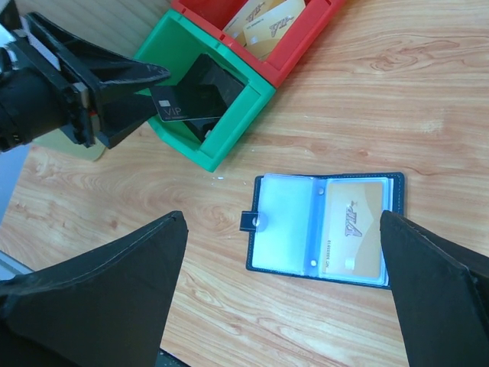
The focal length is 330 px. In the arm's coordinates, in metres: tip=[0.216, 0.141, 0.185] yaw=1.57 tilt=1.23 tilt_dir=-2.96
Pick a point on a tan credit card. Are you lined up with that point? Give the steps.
Tan credit card: at (351, 250)
Where the gripper would land if lowered vertically: (364, 253)
Gap right in the image ≈ -0.011 m
Gap up in the image ≈ 0.004 m
Image right, in the arm's axes = (cos(yaw), sin(yaw)) = (cos(1.57), sin(1.57)) = (0.001, 1.000)
Image up, in the arm's axes = (-sin(yaw), cos(yaw)) = (-1.000, 0.001)
Move = gap right × image right + gap up × image up = -0.011 × (0.001, 1.000) + 0.004 × (-1.000, 0.001) = (-0.004, -0.011) m
Target = tip + move = (0.216, 0.141) + (-0.004, -0.011) = (0.212, 0.130) m
Length of the move = √((-0.004)² + (-0.011)²) = 0.012 m
Lined up (within 0.02 m)? 0.012 < 0.02, so yes
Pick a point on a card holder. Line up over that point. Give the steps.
Card holder: at (311, 223)
Where the gripper would land if lowered vertically: (364, 253)
Gap right in the image ≈ -0.049 m
Gap up in the image ≈ 0.031 m
Image right, in the arm's axes = (cos(yaw), sin(yaw)) = (cos(1.57), sin(1.57)) = (0.001, 1.000)
Image up, in the arm's axes = (-sin(yaw), cos(yaw)) = (-1.000, 0.001)
Move = gap right × image right + gap up × image up = -0.049 × (0.001, 1.000) + 0.031 × (-1.000, 0.001) = (-0.031, -0.049) m
Target = tip + move = (0.216, 0.141) + (-0.031, -0.049) = (0.185, 0.092) m
Length of the move = √((-0.031)² + (-0.049)²) = 0.058 m
Lined up to begin with (within 0.02 m)? 0.058 ≥ 0.02, so no
